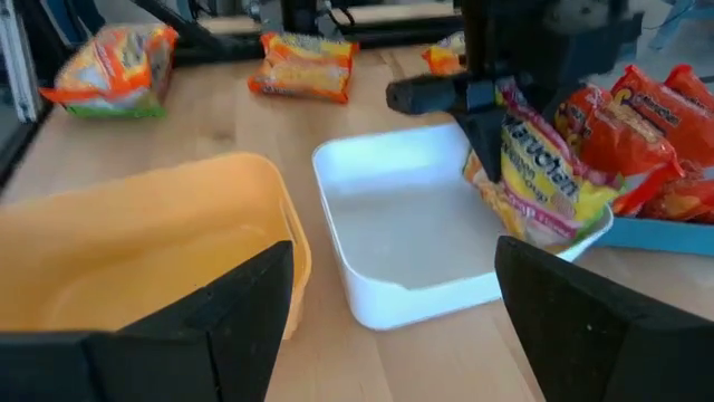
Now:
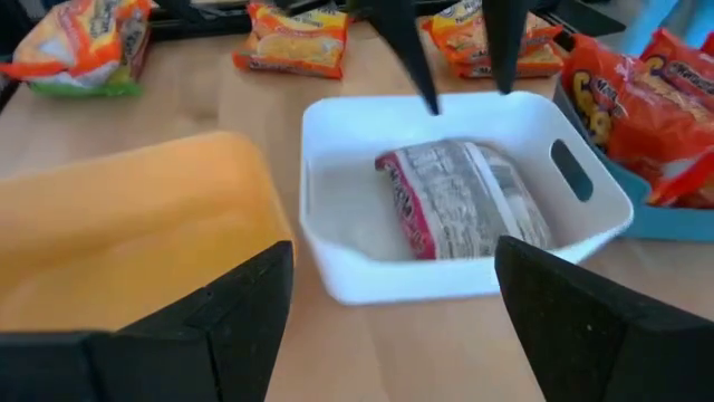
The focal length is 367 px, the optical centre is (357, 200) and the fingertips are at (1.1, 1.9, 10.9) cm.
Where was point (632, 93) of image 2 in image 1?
[598, 118]
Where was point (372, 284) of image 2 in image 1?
[395, 306]
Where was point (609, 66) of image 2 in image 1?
[581, 95]
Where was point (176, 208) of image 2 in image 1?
[202, 221]
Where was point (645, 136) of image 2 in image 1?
[607, 154]
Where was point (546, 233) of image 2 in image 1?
[538, 243]
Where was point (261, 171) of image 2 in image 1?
[278, 188]
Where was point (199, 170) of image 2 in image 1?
[224, 187]
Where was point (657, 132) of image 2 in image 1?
[617, 151]
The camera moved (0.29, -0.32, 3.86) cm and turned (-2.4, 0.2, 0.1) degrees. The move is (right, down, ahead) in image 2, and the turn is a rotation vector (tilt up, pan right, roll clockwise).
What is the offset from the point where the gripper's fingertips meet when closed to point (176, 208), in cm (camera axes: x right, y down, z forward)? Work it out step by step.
In image 1: (202, 221)
Lens distortion: small
With the camera's turn undone = (202, 221) rotated by (2.4, -0.2, -0.1) degrees = (201, 206)
Shift in x = 201 - 176 = 25 px
Pixels from centre = 201 - 357 = -156 px
Depth = (focal length · move right - pixels from centre · move ahead) / shift = (367 · 0.29 - (-156) · 3.86) / 25 = (106.43 - (-602.16)) / 25 = 708.59 / 25 = 28.3 cm
Right of the camera = (x - centre x) · depth / focal length = (176 - 357) · 28.3 / 367 = -14.0 cm
Down from the camera = (y - centre y) · depth / focal length = (208 - 200) · 28.3 / 367 = 0.6 cm
From the fingertips = (right, down, depth) - fingertips = (-14.0, 0.6, 28.3) - (1.1, 1.9, 10.9) = (-15.1, -1.3, 17.4) cm
Would the fingertips close on that exact spot? no
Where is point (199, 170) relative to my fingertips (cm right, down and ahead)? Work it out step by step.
In image 1: (224, 187)
Lens distortion: small
With the camera's turn undone = (224, 187) rotated by (2.4, -0.2, -0.1) degrees = (222, 172)
Shift in x = 222 - 199 = 23 px
Pixels from centre = 222 - 357 = -135 px
Depth = (focal length · move right - pixels from centre · move ahead) / shift = (367 · 0.29 - (-135) · 3.86) / 23 = (106.43 - (-521.1)) / 23 = 627.53 / 23 = 27.3 cm
Right of the camera = (x - centre x) · depth / focal length = (199 - 357) · 27.3 / 367 = -11.8 cm
Down from the camera = (y - centre y) · depth / focal length = (170 - 200) · 27.3 / 367 = -2.2 cm
From the fingertips = (right, down, depth) - fingertips = (-11.8, -2.2, 27.3) - (1.1, 1.9, 10.9) = (-12.9, -4.1, 16.4) cm
Would the fingertips close on that exact spot? no
